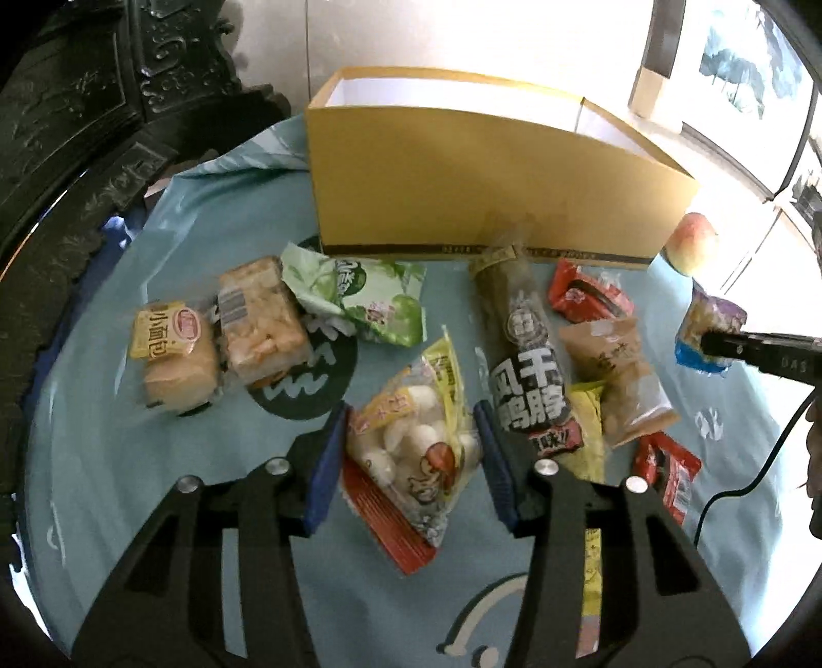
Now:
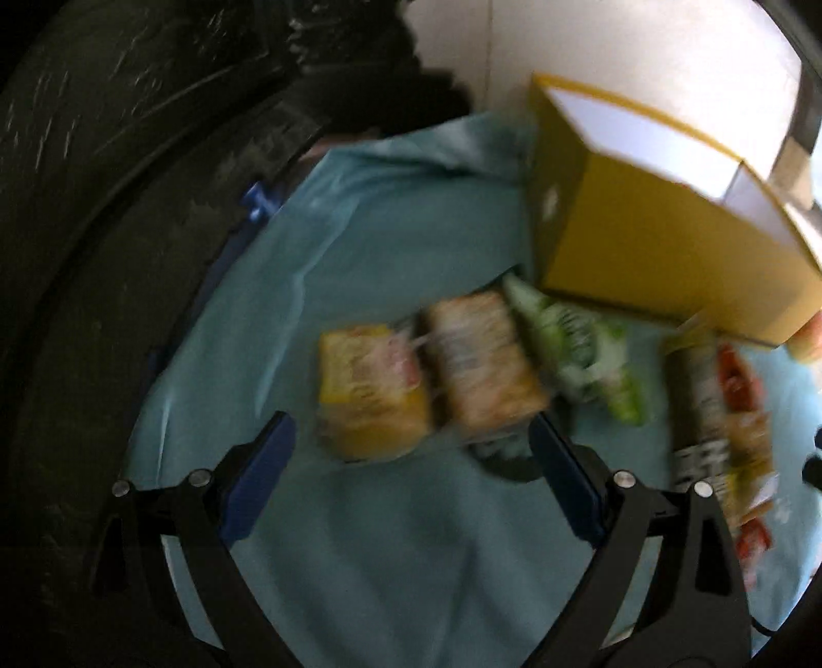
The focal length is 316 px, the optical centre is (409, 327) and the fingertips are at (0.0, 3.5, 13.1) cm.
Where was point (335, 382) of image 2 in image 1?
[139, 342]
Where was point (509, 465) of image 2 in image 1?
[294, 403]
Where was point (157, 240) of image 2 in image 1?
[41, 267]
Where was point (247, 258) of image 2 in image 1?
[110, 279]
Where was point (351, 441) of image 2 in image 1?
[150, 387]
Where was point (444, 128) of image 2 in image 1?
[258, 136]
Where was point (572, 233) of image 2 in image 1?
[319, 188]
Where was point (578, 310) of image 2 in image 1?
[357, 258]
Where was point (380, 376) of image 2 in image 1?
[169, 334]
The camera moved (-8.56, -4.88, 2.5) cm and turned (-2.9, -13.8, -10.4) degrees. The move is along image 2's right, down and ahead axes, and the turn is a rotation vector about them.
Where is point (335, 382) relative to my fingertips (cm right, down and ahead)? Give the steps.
Same point in image 1: (139, 342)
Lens distortion: too large to triangulate
Depth ≈ 14.1 cm
Right of the camera = (x − centre x) × depth / focal length = (335 − 409) × 14.1 / 316 = -3.3 cm
Down from the camera = (y − centre y) × depth / focal length = (382 − 327) × 14.1 / 316 = 2.5 cm
From the fingertips = (right, down, depth) − fingertips = (-3.3, 2.5, 14.1) − (0.0, 3.5, 13.1) = (-3.3, -1.0, 1.0) cm
Between the fingers? maybe
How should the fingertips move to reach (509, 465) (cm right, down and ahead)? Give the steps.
Same point in image 1: (294, 403)
Lens distortion: too large to triangulate
Depth ≈ 15.4 cm
Right of the camera ≈ 5.4 cm
Down from the camera ≈ 7.5 cm
From the fingertips = (right, down, depth) − fingertips = (5.4, 7.5, 15.4) − (0.0, 3.5, 13.1) = (5.4, 4.0, 2.3) cm
Between the fingers? no
